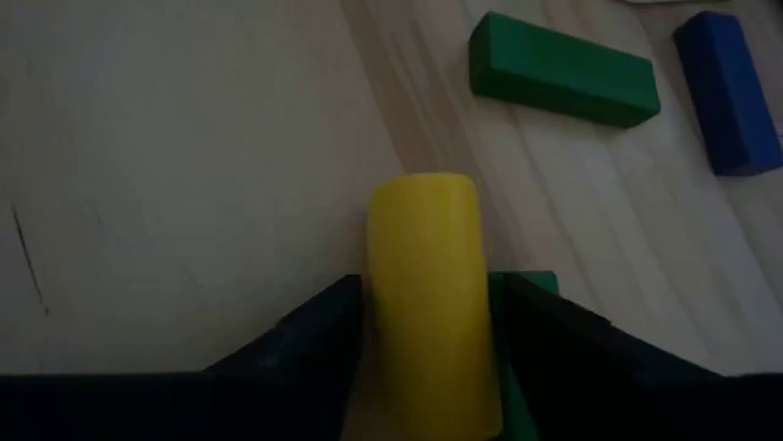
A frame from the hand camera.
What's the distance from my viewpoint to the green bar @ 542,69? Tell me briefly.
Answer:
Looks like 132 millimetres.
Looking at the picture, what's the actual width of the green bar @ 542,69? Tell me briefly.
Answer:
The green bar @ 542,69: about 25 millimetres.
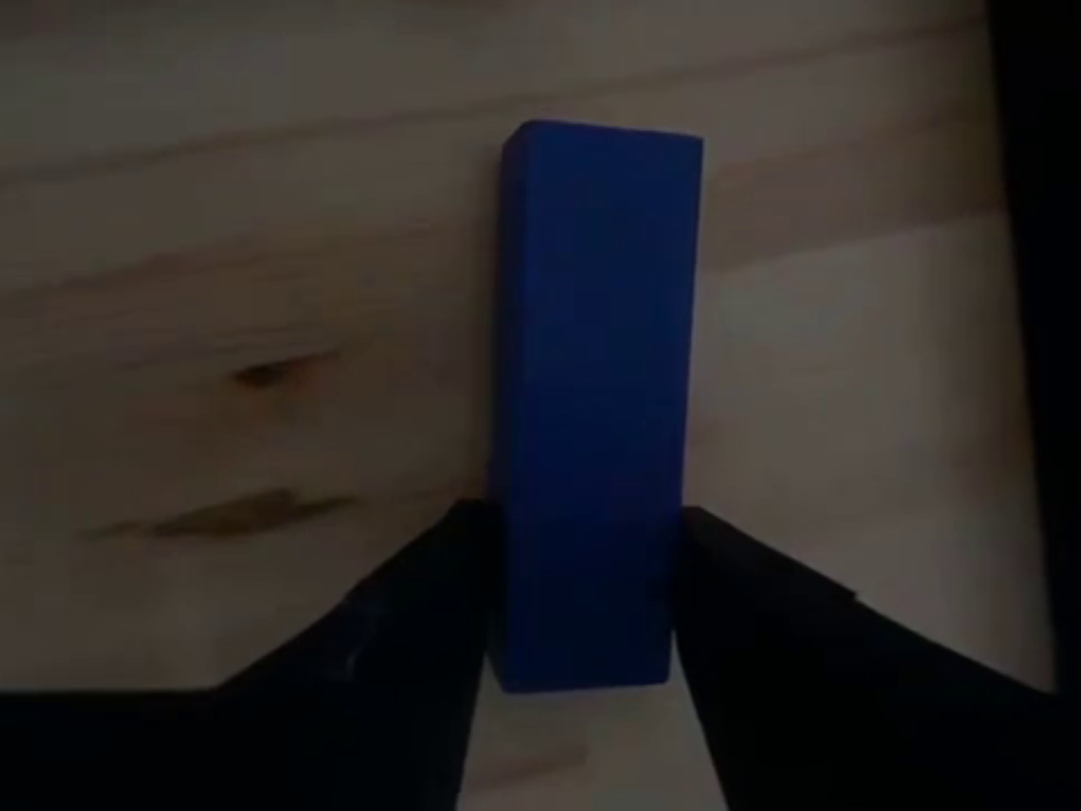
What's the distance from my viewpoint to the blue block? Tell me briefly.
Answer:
Looks like 91 millimetres.
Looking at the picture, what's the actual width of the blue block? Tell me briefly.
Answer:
The blue block: about 25 millimetres.
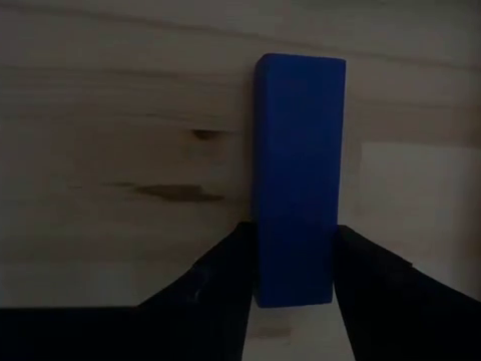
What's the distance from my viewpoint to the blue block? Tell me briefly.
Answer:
Looks like 92 millimetres.
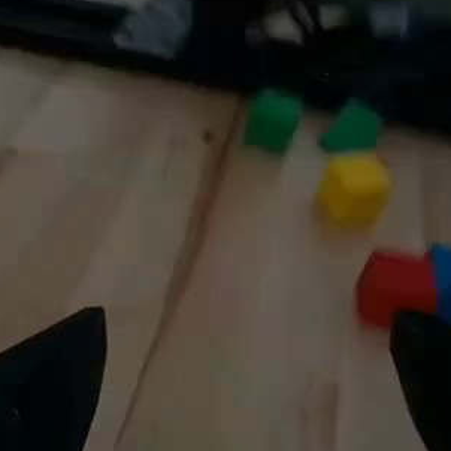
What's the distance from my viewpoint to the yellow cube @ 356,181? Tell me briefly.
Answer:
Looks like 290 millimetres.
